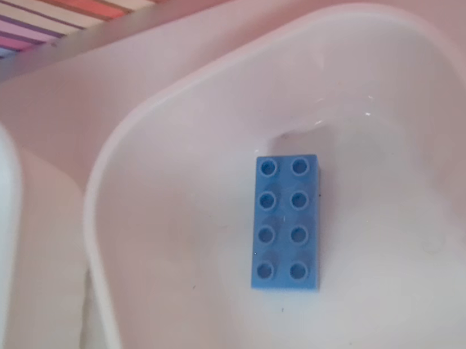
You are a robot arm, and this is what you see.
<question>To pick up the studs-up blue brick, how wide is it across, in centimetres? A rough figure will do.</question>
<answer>approximately 3 centimetres</answer>
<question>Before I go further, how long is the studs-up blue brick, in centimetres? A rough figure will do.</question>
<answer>approximately 6 centimetres</answer>
